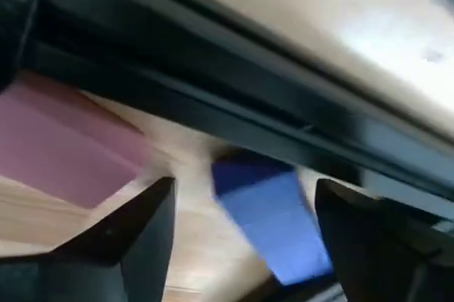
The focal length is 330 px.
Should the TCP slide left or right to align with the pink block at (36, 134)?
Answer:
Left
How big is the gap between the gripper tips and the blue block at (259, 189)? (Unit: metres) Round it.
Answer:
0.02 m
